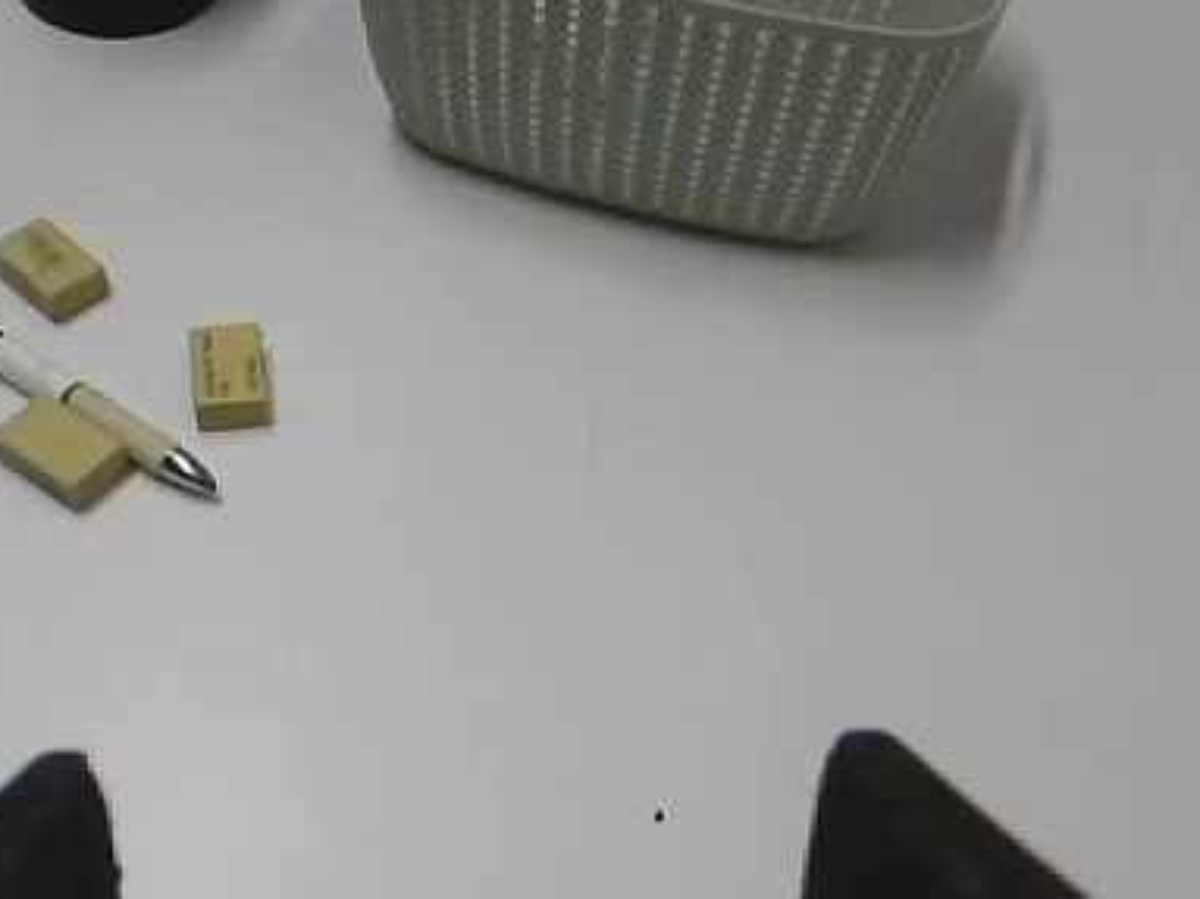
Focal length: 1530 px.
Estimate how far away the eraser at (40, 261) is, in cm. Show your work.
Actual size ≈ 3.3 cm
Edge pixels: (12, 236), (89, 305)
Size in the image = √((89 - 12)² + (305 - 236)²) = 103 px
Distance from the camera = focal length · actual size / size in the image = 1530 · 3.3 / 103 = 49.0 cm
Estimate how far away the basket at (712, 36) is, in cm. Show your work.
Actual size ≈ 18.9 cm
Edge pixels: (371, 45), (982, 45)
Size in the image = 982 - 371 = 611 px
Distance from the camera = focal length · actual size / size in the image = 1530 · 18.9 / 611 = 47.3 cm
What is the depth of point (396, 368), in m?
0.466
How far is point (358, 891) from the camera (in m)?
0.361
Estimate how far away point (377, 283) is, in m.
0.489
